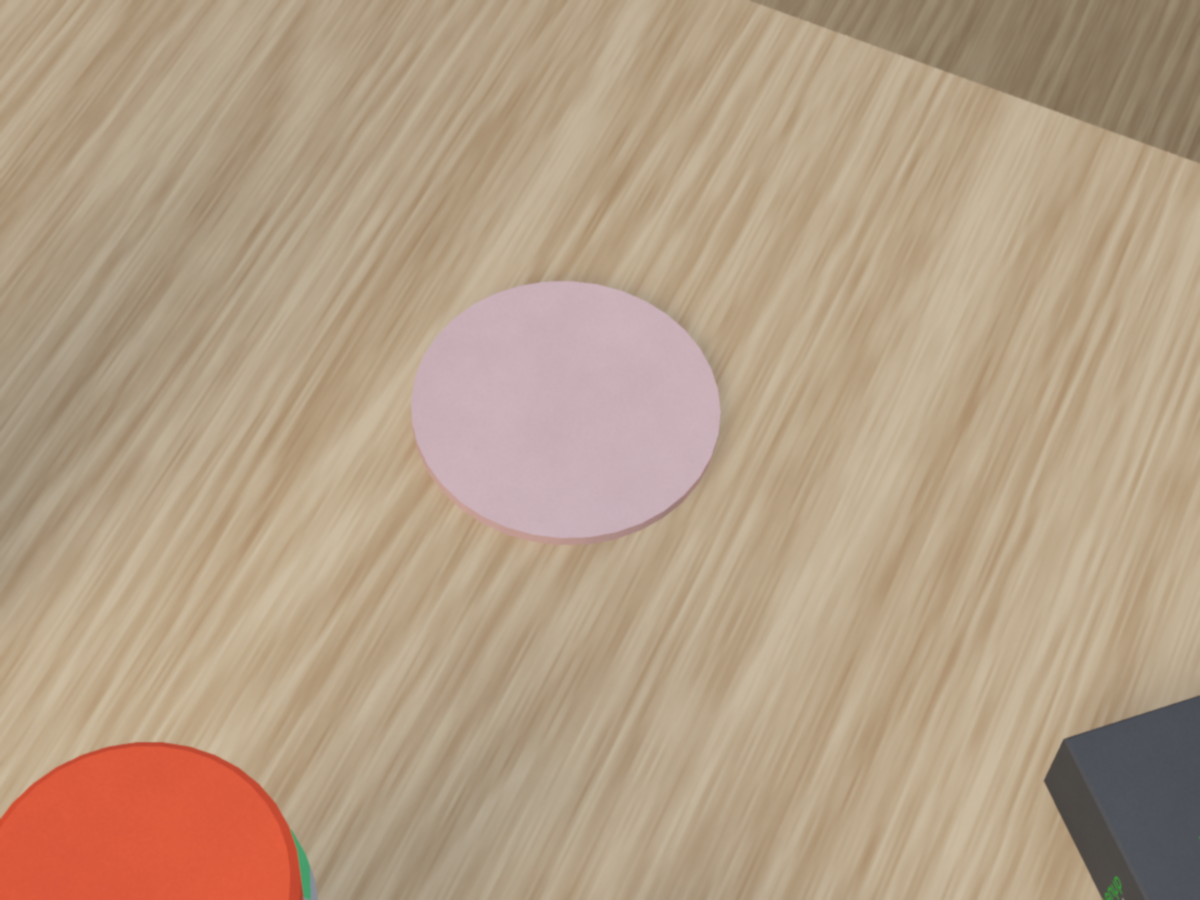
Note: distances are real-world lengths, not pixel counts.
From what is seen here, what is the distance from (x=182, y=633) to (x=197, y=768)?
163 millimetres

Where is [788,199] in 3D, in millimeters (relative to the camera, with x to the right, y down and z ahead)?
(59, -79, 754)

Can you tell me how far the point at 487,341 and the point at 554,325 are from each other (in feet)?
0.069

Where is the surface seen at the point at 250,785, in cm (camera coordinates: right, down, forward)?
(-7.3, 7.0, 50.0)

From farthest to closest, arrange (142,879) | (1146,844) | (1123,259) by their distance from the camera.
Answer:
(1123,259), (1146,844), (142,879)

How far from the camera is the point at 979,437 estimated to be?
2.326 ft

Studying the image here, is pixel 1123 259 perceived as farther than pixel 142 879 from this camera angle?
Yes

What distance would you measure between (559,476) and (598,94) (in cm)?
14.9

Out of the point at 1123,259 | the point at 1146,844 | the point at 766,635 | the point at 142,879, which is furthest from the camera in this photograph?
the point at 1123,259

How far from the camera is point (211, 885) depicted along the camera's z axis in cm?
48.7

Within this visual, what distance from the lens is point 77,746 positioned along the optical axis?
0.641 metres

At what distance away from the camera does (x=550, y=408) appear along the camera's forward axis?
702 mm

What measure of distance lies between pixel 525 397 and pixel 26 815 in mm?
248

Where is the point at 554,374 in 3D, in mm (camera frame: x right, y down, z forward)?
(-13, -22, 709)

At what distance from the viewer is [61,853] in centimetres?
49.0

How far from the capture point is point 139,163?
0.750 meters

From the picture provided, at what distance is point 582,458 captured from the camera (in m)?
0.693

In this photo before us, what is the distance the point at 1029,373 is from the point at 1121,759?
0.470 ft

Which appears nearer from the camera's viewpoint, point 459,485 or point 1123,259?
point 459,485

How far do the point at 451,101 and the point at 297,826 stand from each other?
25.4 centimetres

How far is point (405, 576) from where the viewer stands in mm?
674

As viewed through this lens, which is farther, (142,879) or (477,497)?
(477,497)

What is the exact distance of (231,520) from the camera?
681mm
